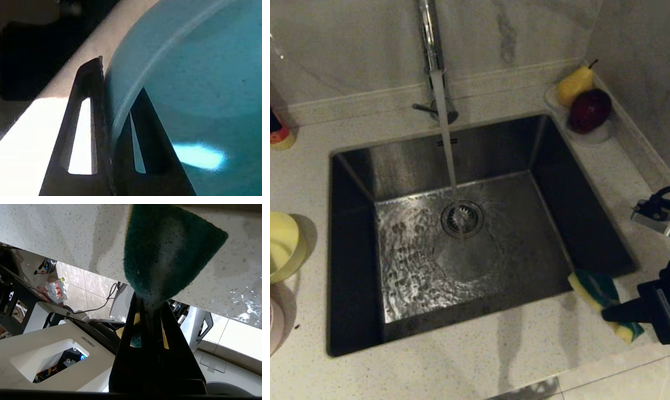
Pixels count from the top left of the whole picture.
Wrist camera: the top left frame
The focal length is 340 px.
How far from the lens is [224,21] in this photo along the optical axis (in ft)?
0.478

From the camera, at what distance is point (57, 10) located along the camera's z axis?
0.435 ft

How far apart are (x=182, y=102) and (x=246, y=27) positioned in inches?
1.63

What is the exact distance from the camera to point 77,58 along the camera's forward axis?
5.66 inches

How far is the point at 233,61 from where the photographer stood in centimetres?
15.7

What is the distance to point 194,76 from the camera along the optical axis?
157mm

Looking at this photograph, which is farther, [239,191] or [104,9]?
[239,191]

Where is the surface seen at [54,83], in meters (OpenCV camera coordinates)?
(-0.033, -0.006, 0.146)

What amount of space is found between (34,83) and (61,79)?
0.012 m

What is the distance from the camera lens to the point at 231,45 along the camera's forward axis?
6.03 inches

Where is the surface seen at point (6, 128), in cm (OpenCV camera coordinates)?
(-5.7, 1.4, 14.9)

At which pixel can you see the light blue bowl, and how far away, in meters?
(259, 103), 0.172 meters

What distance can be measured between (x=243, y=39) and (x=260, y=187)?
73 mm

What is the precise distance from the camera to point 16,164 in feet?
0.529

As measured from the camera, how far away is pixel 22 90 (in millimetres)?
144

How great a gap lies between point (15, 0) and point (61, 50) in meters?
0.027
